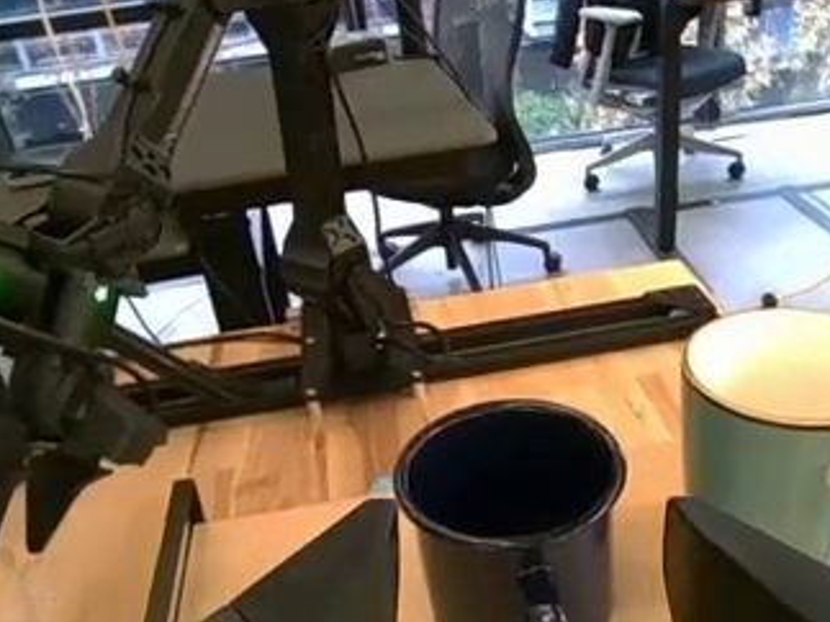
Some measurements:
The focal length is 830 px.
Operator: To center the gripper on the large mug at (797, 379), go left or right?
Robot: right
Operator: Forward gap along the tool axis between gripper tips and the black mug at (512, 466) in cm? Leave out the unit.
Robot: 28.0
Operator: Tell me how much farther the gripper must advance to line up with the large mug at (797, 379). Measure in cm. Leave out the unit.
Robot: 23.5
